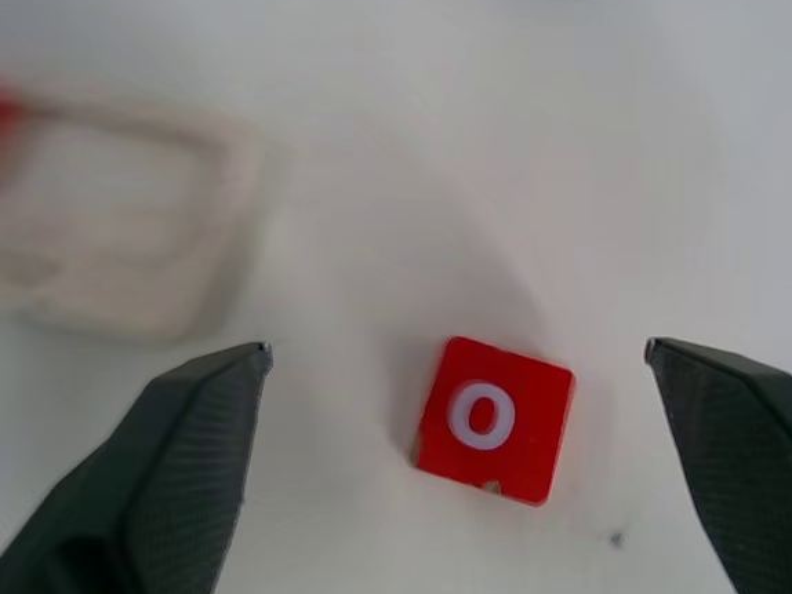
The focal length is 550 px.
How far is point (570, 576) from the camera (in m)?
0.114
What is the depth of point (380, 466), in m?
0.118
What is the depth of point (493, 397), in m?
0.118
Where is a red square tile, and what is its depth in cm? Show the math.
Position in the image: (491, 423)
Opposite edges: (428, 400), (560, 439)
Size in pixels = sqrt((560 - 428)^2 + (439 - 400)^2) = 138 px
Real size: about 2.9 cm
Distance from the camera = focal length * real size / size in pixels = 550 * 2.9 / 138 = 11.6 cm
